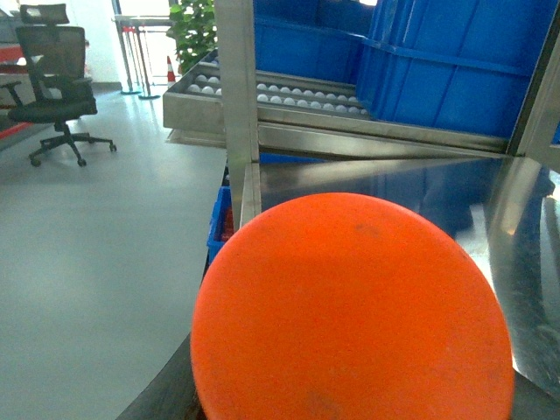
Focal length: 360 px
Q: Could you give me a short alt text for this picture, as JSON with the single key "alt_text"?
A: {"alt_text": "A large round orange object close to the camera, with a shiny metal surface, blue panels and an office chair behind it"}
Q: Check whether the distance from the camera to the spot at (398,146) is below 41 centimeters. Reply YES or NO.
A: NO
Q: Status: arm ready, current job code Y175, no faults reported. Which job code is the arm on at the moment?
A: The current job code is Y175.
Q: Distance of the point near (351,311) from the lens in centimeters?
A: ~6.4 centimeters
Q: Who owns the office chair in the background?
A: Can't tell from the photo.
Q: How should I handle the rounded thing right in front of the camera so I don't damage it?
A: Grip gently, don't squeeze hard.
